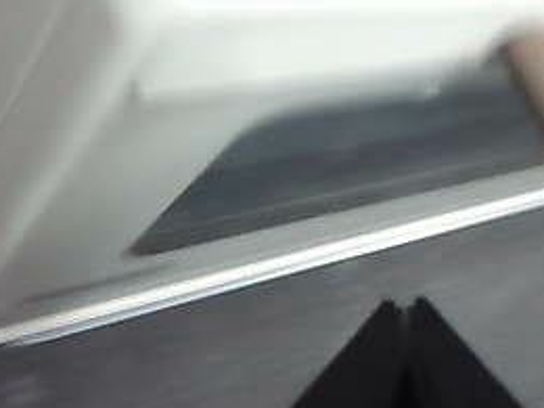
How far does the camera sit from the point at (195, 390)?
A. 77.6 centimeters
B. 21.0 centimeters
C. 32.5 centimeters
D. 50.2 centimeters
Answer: C
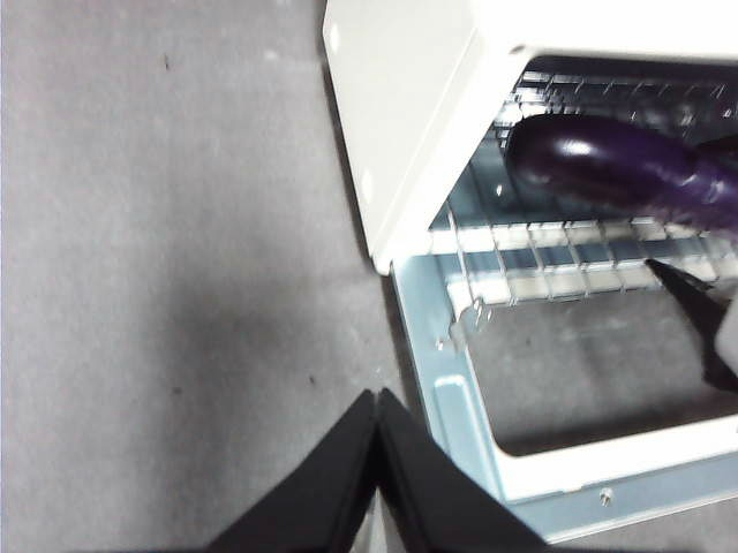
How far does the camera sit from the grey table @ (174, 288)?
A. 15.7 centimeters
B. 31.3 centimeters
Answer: B
